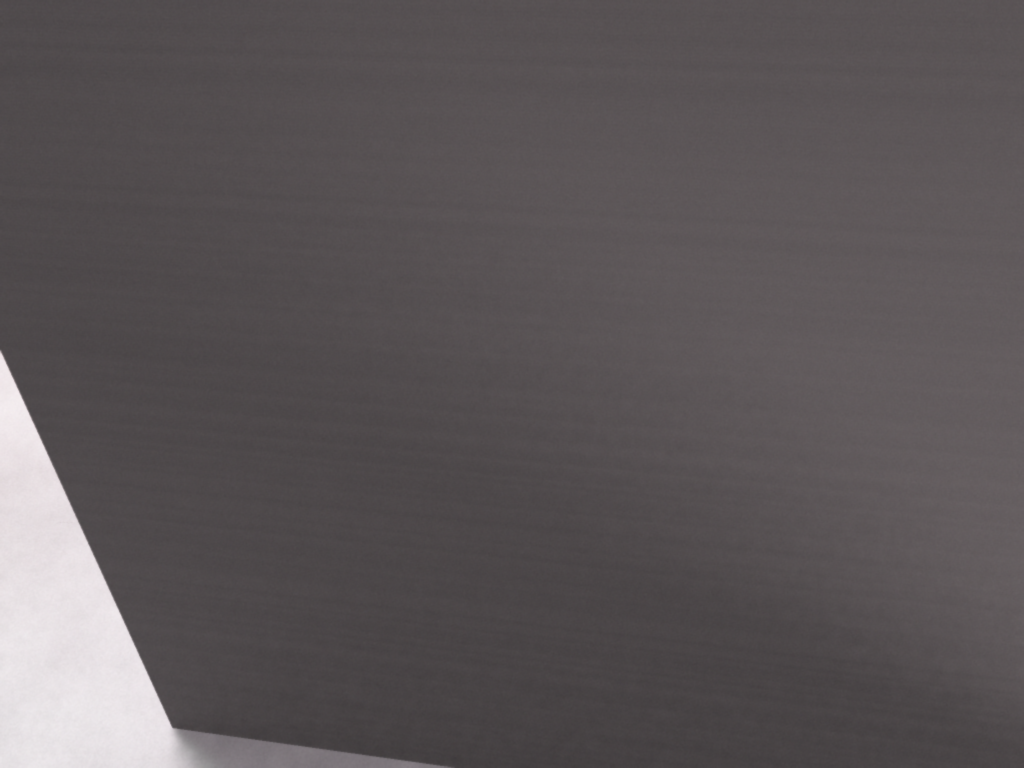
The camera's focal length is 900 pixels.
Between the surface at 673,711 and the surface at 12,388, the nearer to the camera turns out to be the surface at 673,711.
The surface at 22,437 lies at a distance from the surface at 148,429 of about 209 millimeters.
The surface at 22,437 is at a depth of 351 millimeters.
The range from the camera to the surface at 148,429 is 179 millimeters.
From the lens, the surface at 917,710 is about 195 millimeters away.
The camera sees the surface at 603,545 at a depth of 179 millimeters.
